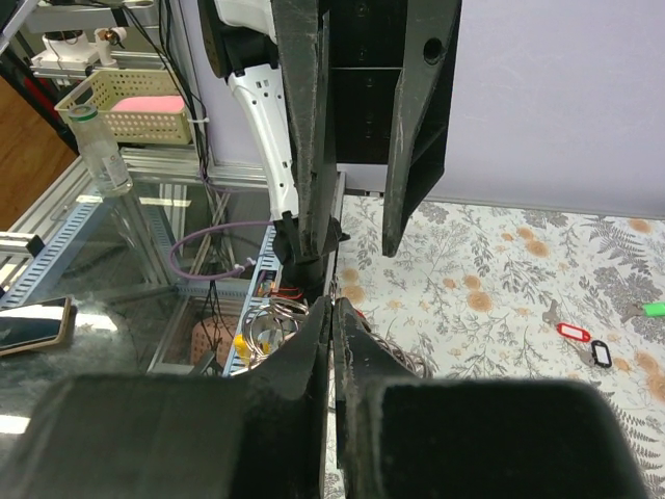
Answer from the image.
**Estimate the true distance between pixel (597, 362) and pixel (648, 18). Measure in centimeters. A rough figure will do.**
About 52 centimeters apart.

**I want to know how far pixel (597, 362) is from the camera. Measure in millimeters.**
Roughly 569 millimeters from the viewpoint.

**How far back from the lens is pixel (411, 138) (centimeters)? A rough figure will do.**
Close to 15 centimeters.

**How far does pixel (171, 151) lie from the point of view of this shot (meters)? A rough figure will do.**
Depth: 0.91 meters.

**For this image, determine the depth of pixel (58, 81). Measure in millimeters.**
Roughly 1190 millimeters from the viewpoint.

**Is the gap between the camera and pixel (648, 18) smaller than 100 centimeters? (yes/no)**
Yes

